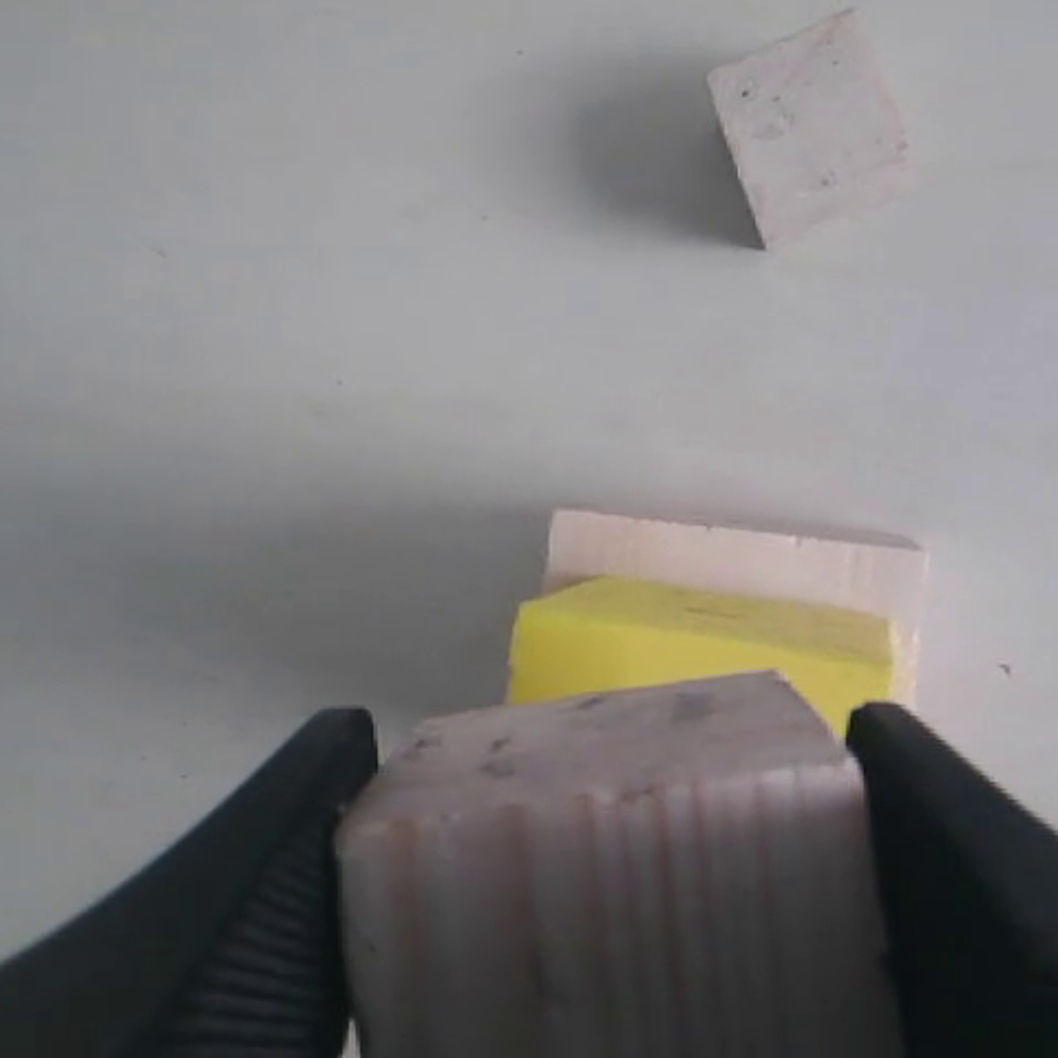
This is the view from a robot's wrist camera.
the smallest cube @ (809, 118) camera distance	26.5 centimeters
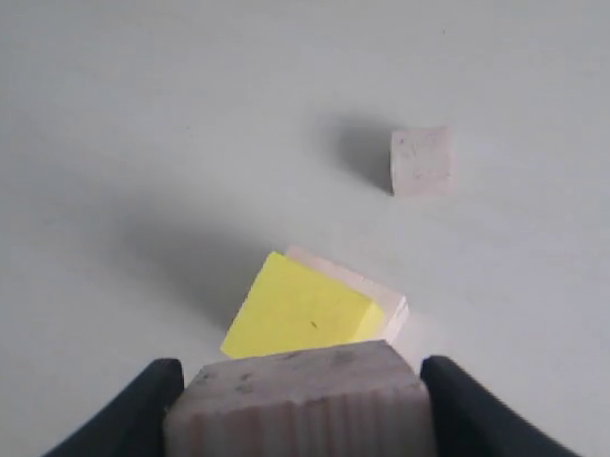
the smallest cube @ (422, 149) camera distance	38.9 centimeters
